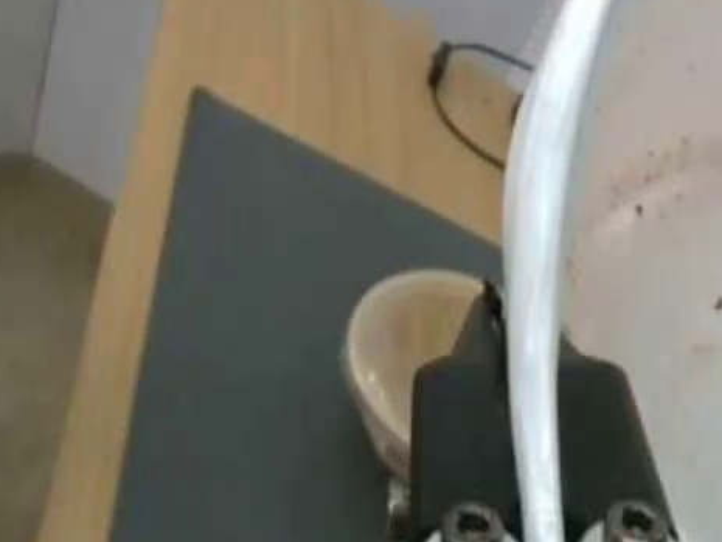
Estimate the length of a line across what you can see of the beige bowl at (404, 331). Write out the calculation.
Real span ≈ 12.7 cm
Opposite edges: (366, 430), (428, 270)
Apparent span = √((428 - 366)² + (430 - 270)²) = 172 px
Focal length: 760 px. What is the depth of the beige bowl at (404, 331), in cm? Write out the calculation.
Depth = focal length × real span / apparent span = 760 × 12.7 / 172 = 56.1 cm
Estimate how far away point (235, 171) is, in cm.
66.7
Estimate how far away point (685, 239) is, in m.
0.195
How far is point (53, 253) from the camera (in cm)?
141.1
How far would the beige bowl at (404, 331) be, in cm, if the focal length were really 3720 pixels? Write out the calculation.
Depth = focal length × real span / apparent span = 3720 × 12.7 / 172 = 274.7 cm
